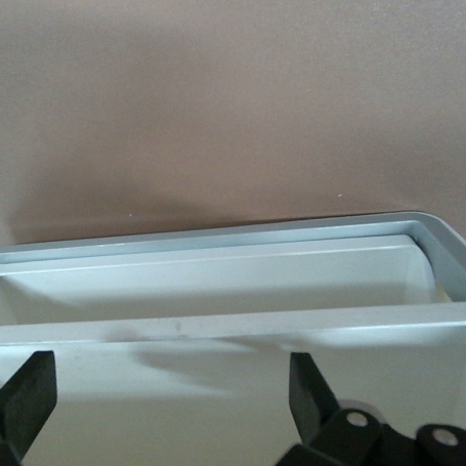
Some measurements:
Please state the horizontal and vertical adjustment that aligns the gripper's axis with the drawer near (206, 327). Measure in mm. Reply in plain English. For the TCP to aim directly at the drawer near (206, 327), the required in-plane correction is 14 mm to the right and 21 mm up.
